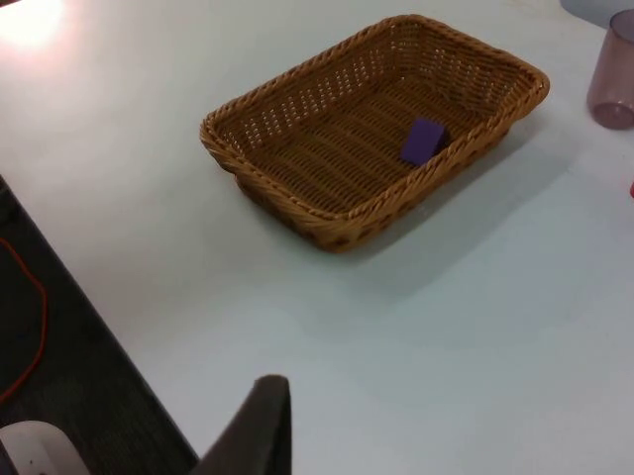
### Ranking the point at [71, 332] and the point at [397, 114] by distance from the camera, which comes out farther?
point at [71, 332]

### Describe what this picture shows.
A brown woven basket with a small purple object inside sits on a pale tabletop, with a cup-like object at the right edge and a dark area with a red cord at the lower left.

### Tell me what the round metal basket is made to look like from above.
The basket isn't round or metal; it's an oblong, brown woven one.

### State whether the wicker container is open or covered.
It is open at the top, with no lid on it.

### Could you tell me how far apart the basket seen at [296, 204] and the point seen at [424, 141] really are? I need it in centimetres.
16

### Please report the distance between the lens and the basket seen at [296, 204]. I need it in centimetres.
46

### depth of the point seen at [424, 141]
I need it in centimetres.
56

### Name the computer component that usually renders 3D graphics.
The graphics card (GPU)

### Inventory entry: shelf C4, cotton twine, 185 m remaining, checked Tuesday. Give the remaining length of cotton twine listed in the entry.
185 m

